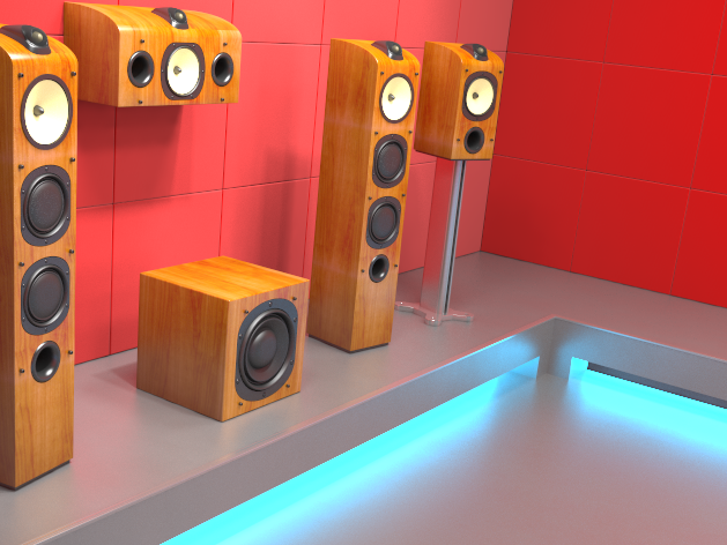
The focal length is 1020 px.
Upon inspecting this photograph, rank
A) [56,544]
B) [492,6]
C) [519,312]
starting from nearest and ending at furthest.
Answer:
1. [56,544]
2. [519,312]
3. [492,6]

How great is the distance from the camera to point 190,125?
3.38 m

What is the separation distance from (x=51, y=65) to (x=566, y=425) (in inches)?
91.7

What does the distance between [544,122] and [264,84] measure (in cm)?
184

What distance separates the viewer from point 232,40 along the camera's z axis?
3.13 metres

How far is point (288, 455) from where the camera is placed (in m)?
2.85

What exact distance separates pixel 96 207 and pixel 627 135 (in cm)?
266

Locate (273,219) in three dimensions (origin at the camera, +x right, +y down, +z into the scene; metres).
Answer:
(-0.34, -0.20, 3.85)

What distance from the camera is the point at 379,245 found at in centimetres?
351

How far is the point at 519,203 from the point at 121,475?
3.11m

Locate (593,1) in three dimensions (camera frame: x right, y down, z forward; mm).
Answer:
(1052, -1239, 4786)

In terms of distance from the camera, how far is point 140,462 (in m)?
2.57

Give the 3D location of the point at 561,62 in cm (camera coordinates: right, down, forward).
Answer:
(93, -99, 492)

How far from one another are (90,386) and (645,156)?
112 inches

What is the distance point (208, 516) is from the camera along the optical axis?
2612 millimetres

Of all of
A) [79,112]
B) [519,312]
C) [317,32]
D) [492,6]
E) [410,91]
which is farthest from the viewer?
[492,6]

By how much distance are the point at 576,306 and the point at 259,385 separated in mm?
1906

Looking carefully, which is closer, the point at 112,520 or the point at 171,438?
the point at 112,520

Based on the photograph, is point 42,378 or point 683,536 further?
point 683,536

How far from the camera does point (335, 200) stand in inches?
138

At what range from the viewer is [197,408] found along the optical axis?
2.91 m

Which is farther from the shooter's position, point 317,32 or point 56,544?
point 317,32

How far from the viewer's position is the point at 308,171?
13.0ft
